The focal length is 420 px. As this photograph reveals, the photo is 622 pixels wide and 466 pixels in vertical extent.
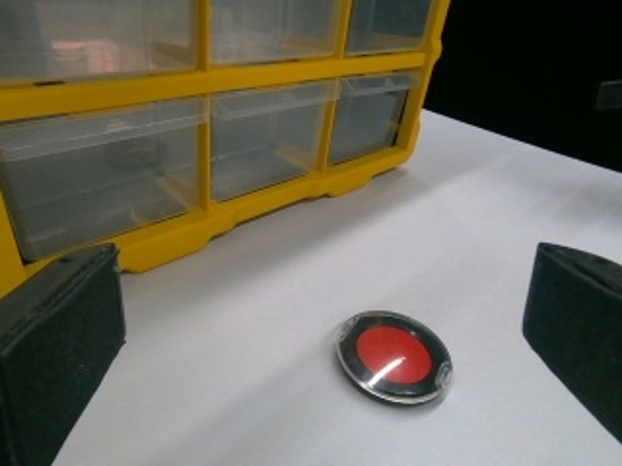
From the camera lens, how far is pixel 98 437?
17.6cm

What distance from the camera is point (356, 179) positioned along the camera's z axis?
0.408m

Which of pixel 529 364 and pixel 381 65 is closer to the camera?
pixel 529 364

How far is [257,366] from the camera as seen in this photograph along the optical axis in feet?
0.731

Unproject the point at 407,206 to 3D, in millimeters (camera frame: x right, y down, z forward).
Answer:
(88, -24, 400)

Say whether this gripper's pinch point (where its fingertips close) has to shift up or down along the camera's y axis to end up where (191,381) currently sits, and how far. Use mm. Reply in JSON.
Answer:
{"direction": "down", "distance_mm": 67}

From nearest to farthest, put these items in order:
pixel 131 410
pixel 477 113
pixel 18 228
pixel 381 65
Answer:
pixel 131 410, pixel 18 228, pixel 381 65, pixel 477 113

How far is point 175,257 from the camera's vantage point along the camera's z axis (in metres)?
0.284

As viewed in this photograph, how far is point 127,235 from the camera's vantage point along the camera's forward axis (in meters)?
0.258

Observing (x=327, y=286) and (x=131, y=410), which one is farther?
(x=327, y=286)

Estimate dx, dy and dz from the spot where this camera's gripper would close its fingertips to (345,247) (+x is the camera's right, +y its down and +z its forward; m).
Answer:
(0.025, 0.004, 0.215)

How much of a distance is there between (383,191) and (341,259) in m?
0.131

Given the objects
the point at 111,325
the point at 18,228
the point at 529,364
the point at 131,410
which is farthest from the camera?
the point at 529,364

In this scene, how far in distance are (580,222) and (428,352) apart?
26.7 cm

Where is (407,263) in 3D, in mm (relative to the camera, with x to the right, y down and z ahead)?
(71, 22, 322)

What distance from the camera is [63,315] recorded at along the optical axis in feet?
0.204

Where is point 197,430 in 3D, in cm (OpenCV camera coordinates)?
(-5.2, 9.0, 18.7)

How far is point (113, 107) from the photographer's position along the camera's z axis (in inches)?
8.33

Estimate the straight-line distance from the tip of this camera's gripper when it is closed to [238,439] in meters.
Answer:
0.117

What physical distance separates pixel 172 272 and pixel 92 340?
0.210 m

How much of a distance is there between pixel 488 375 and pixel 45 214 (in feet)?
0.851

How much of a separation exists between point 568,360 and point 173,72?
0.747 feet

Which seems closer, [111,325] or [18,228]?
[111,325]

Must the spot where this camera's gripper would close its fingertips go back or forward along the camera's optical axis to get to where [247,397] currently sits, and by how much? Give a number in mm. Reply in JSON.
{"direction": "forward", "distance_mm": 91}

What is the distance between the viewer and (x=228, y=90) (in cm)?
26.1

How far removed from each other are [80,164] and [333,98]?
19.2 centimetres

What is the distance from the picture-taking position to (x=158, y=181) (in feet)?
0.861
